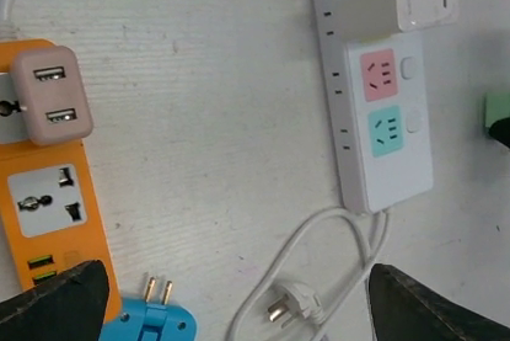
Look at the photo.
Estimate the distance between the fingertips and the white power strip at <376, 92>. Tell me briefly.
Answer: roughly 10.0 inches
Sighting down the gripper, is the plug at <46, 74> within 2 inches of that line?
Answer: No
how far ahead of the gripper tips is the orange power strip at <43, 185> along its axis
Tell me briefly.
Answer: The orange power strip at <43, 185>: 3.6 inches.
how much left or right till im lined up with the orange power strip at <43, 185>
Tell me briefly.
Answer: Should be 4.2 inches left.
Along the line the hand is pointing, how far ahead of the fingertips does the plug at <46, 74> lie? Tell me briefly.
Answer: I'd say 3.8 inches.
